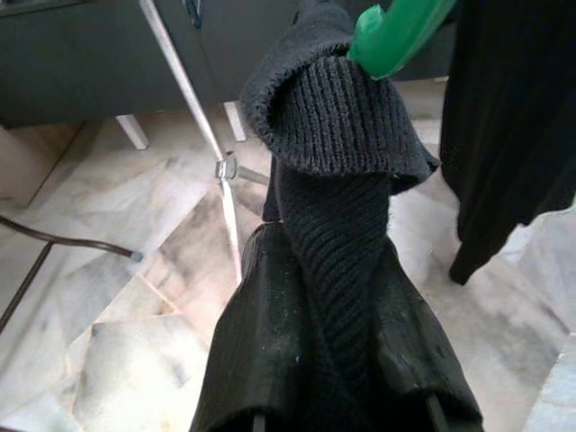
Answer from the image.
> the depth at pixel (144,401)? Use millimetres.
Pixel (144,401) sits about 789 millimetres away.
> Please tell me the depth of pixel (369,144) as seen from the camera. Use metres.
About 0.063 metres.
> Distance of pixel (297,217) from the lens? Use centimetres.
6.5 centimetres from the camera.
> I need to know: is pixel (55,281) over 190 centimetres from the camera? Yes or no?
No.
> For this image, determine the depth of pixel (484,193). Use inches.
Approximately 22.8 inches.
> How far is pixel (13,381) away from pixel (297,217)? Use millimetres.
My estimate is 1120 millimetres.
